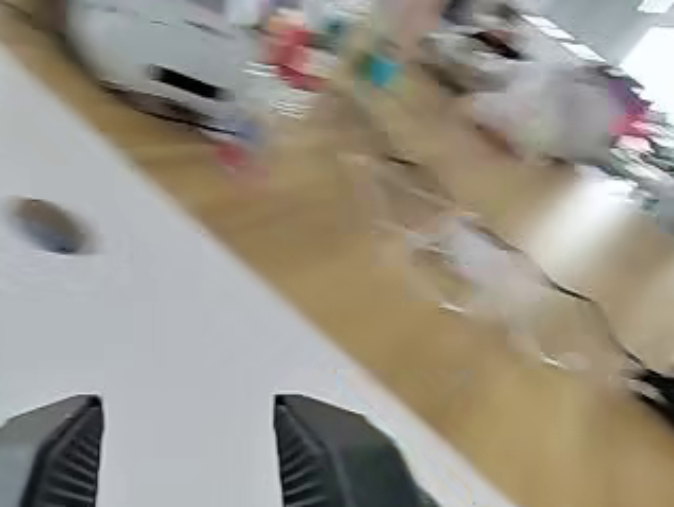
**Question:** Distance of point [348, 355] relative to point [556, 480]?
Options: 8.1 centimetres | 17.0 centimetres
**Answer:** 17.0 centimetres

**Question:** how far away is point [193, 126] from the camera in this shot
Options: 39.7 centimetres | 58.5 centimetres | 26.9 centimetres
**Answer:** 58.5 centimetres

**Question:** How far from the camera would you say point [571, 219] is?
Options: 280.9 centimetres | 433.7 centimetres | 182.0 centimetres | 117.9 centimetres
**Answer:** 117.9 centimetres

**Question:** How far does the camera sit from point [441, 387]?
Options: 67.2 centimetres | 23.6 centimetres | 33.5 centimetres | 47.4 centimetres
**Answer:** 47.4 centimetres

